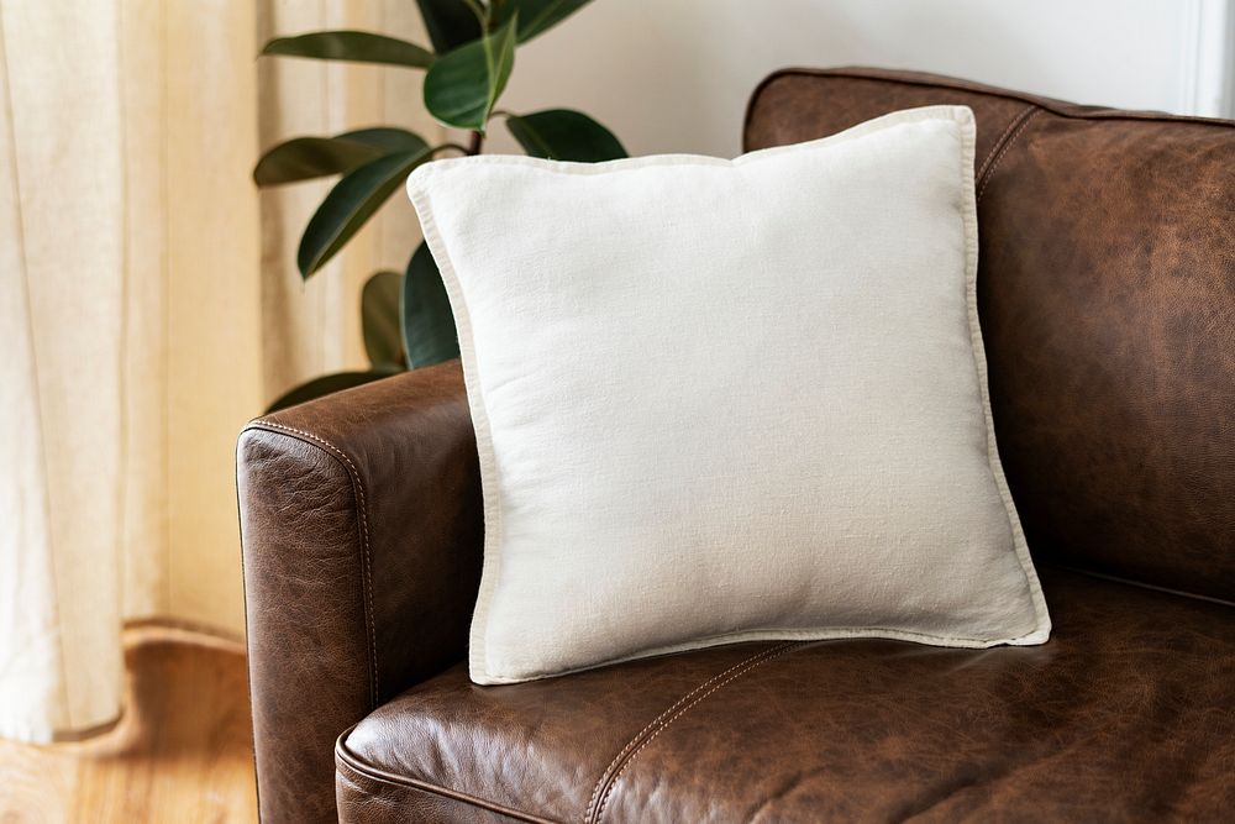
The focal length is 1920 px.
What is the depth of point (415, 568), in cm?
143.1
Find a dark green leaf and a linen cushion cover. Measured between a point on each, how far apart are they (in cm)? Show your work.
Dark green leaf: at (331, 155), depth: about 189.2 cm
Linen cushion cover: at (729, 398), depth: about 140.2 cm
Difference across the image: about 43.8 cm
Depth difference = 189.2 - 140.2 = 49.0 cm
Distance = sqrt(difference across the image^2 + depth difference^2) = sqrt(43.8^2 + 49.0^2) = 65.7 cm
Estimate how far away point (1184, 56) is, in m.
1.871
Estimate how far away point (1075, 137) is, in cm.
160.2
